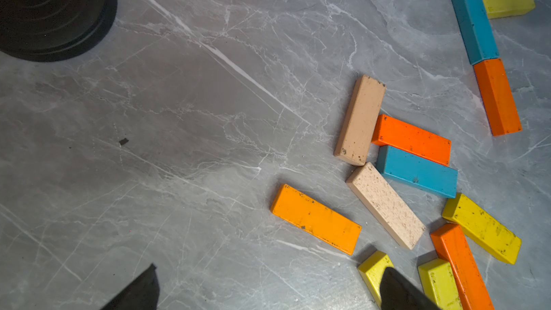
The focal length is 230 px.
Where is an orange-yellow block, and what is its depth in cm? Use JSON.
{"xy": [295, 208], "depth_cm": 20.9}
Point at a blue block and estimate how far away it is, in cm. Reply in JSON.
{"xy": [399, 165], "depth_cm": 23.7}
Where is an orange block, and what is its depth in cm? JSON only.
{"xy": [451, 246], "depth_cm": 23.7}
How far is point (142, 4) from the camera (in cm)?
22.2
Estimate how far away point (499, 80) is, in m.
0.280
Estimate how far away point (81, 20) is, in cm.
19.4
